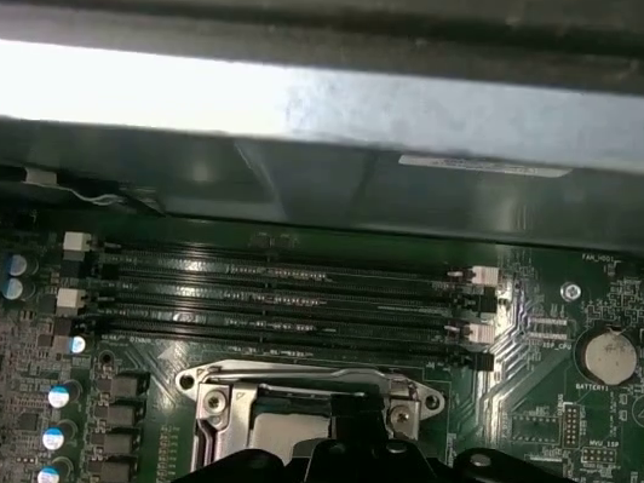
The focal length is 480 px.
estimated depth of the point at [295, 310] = 19 cm
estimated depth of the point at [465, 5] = 4 cm
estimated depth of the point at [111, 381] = 18 cm
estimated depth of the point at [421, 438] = 18 cm
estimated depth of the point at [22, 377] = 18 cm
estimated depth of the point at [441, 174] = 10 cm
